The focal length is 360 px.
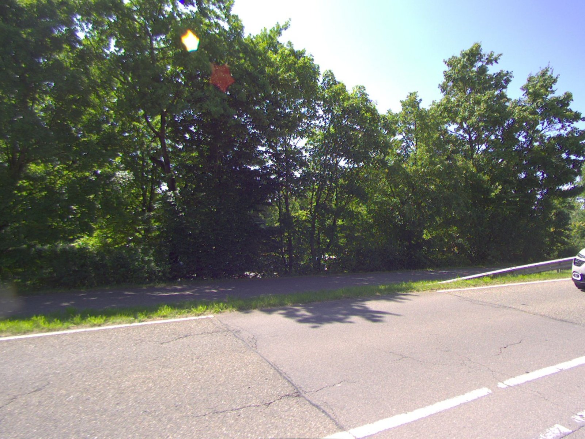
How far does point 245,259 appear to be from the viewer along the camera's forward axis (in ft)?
41.5

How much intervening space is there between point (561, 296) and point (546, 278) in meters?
2.74

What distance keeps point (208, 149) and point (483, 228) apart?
1433 cm

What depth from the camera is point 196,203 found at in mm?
12058

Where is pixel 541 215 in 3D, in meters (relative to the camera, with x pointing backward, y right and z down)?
(-21.15, 14.83, -0.21)

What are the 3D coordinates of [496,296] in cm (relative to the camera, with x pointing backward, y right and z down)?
(-718, 412, 149)

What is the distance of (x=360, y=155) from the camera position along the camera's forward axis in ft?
44.0

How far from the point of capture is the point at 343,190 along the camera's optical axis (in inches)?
540

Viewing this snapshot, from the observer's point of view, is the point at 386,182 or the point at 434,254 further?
the point at 434,254

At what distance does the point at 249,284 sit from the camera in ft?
33.1

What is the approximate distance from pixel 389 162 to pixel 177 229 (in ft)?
29.4

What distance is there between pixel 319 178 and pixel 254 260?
3.74 meters

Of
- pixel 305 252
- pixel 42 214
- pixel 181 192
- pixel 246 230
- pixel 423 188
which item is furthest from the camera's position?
pixel 305 252

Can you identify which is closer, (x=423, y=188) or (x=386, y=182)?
(x=423, y=188)

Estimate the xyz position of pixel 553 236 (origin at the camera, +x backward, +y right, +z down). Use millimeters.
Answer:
(-22551, 16649, 1025)

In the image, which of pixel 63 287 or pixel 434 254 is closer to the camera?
pixel 63 287

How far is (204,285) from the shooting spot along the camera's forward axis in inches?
394

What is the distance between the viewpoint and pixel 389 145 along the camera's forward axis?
15.7 meters

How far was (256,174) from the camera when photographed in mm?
13581

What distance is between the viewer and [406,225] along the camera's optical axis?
1643 centimetres

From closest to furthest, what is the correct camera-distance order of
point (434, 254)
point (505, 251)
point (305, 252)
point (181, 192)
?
point (181, 192)
point (305, 252)
point (434, 254)
point (505, 251)

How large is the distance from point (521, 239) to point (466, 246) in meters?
6.57

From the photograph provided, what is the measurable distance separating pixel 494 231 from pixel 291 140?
12.4m
